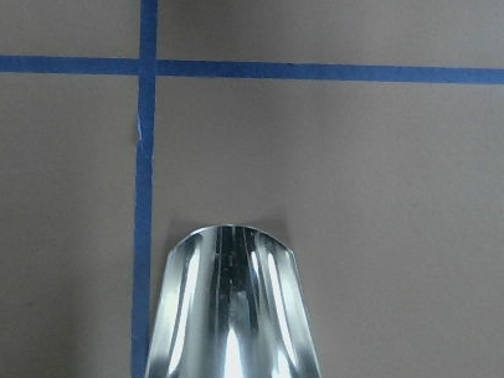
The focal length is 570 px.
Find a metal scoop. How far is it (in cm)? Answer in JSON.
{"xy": [226, 337], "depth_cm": 32.2}
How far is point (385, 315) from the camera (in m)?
0.353
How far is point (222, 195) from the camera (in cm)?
34.6
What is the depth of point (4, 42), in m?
0.337
